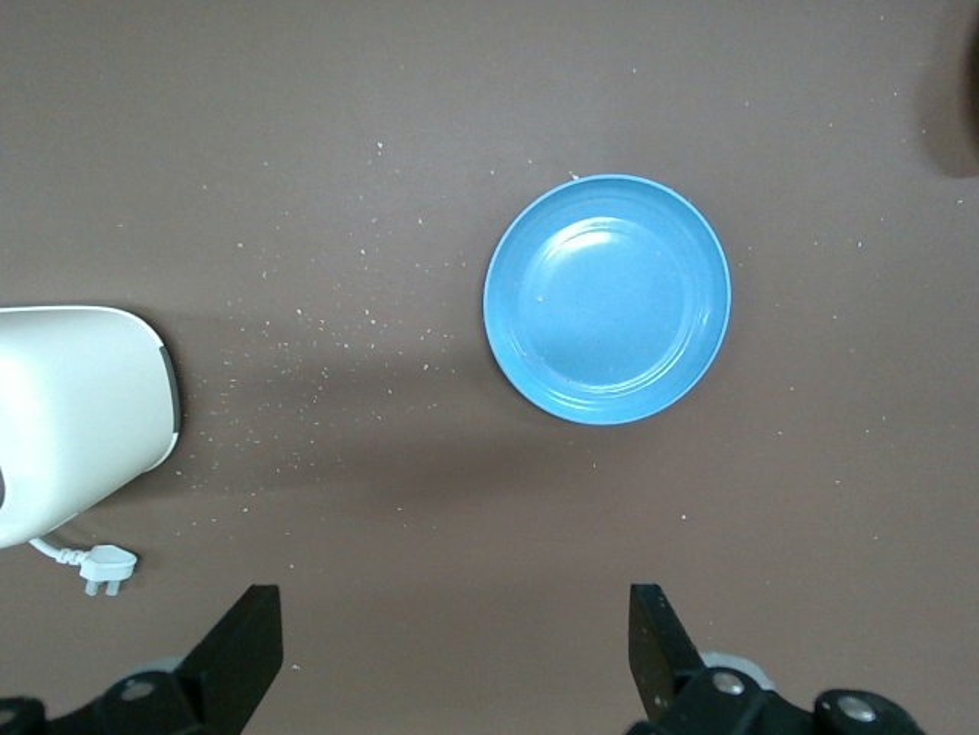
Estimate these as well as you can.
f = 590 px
(1) How far to the side of the end effector does the blue plate at (606, 299) lie, in inches?
Solution: Right 4.0 inches.
(2) distance from camera to the blue plate at (606, 299), in inches?
Solution: About 19.2 inches.
(3) Teleop question: on the wrist feed, do I drive up or down to aim at the blue plate at (606, 299)?
Solution: Up.
